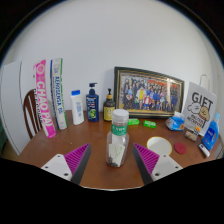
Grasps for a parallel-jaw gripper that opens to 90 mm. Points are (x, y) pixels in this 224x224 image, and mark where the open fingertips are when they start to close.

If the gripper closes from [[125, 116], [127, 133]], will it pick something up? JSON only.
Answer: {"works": true}

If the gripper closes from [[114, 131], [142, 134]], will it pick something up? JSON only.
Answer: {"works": false, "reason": "misses"}

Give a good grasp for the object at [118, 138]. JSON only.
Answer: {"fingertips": [[107, 123], [131, 125]]}

